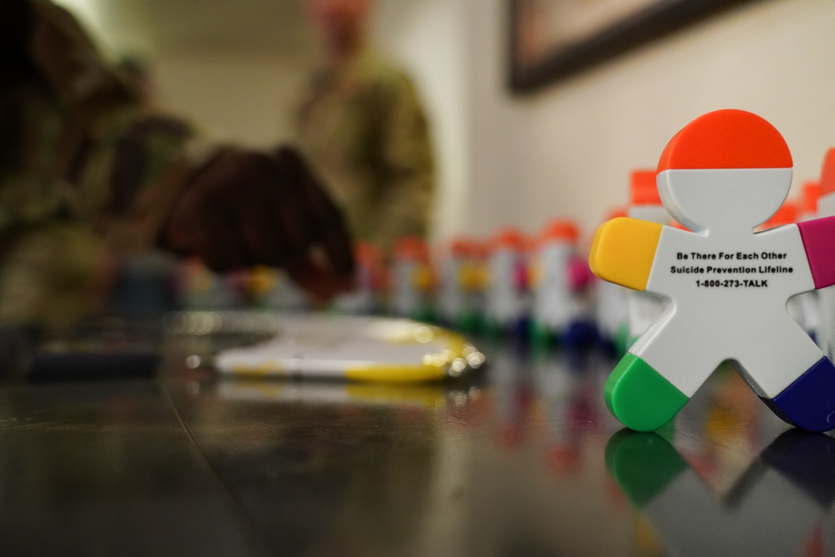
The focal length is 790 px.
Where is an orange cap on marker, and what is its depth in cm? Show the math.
Position in the image: (725, 143)
Endpoints: (664, 150), (784, 141)
Span in the image = √((784 - 664)² + (150 - 141)²) = 120 px
Real span ≈ 3.6 cm
Distance from the camera = focal length · real span / span in the image = 790 · 3.6 / 120 = 23.7 cm
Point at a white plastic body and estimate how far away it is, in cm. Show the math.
Position in the image: (733, 301)
Endpoints: (724, 171), (760, 395)
Span in the image = √((760 - 724)² + (395 - 171)²) = 227 px
Real span ≈ 6.8 cm
Distance from the camera = focal length · real span / span in the image = 790 · 6.8 / 227 = 23.7 cm
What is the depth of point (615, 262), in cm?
23.4
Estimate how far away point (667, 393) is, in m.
0.24
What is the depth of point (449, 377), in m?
0.31
